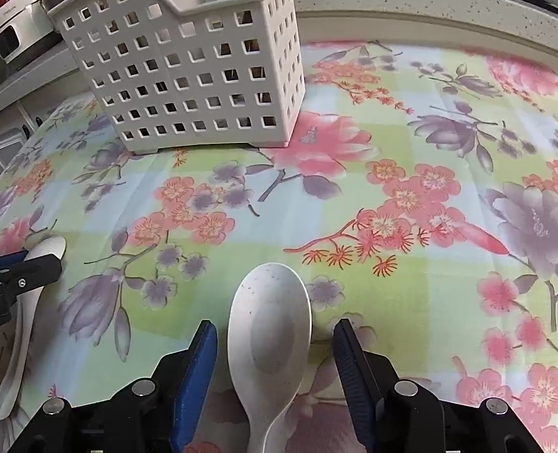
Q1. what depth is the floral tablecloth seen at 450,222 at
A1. 154 mm

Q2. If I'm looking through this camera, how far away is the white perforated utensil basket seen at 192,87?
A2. 181 mm

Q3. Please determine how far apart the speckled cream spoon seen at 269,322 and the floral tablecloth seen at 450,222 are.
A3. 111 mm

